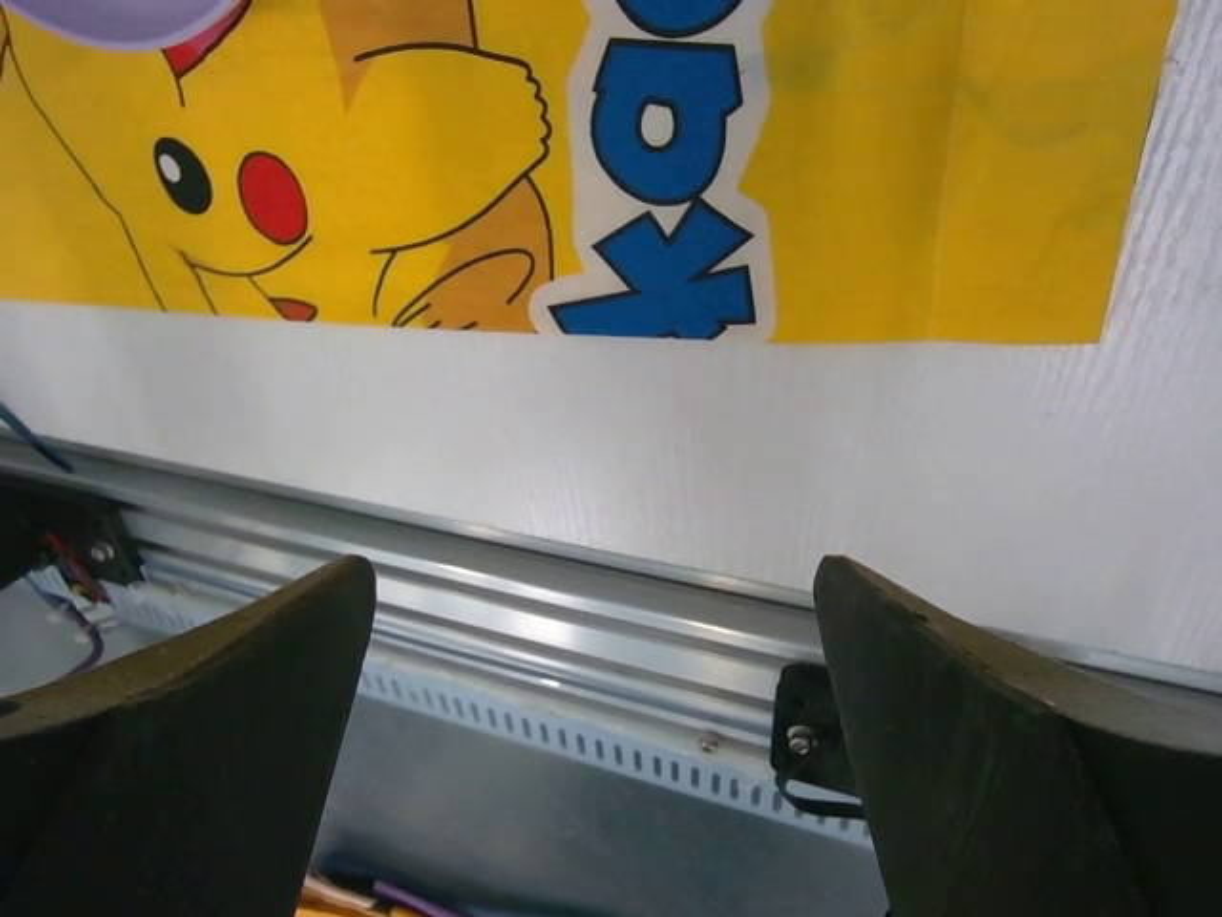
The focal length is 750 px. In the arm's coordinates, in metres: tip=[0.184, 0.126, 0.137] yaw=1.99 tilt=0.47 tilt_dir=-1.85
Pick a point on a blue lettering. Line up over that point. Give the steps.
Blue lettering: at (676, 297)
Spot straight below the gripper: (733, 335)
Error right in the picture ≈ -0.021 m
Error up in the picture ≈ 0.010 m
Picture right, in the arm's axes = (cos(yaw), sin(yaw)) = (cos(1.99), sin(1.99)) = (-0.407, 0.913)
Picture up, in the arm's axes = (-sin(yaw), cos(yaw)) = (-0.913, -0.407)
Move = error right * picture right + error up * picture up = -0.021 * (-0.407, 0.913) + 0.010 * (-0.913, -0.407) = (-0.001, -0.023) m
Target = tip + move = (0.184, 0.126) + (-0.001, -0.023) = (0.183, 0.103) m
Length of the move = sqrt((-0.001)^2 + (-0.023)^2) = 0.023 m
Lined up to begin with (within 0.02 m)? 0.023 >= 0.02, so no
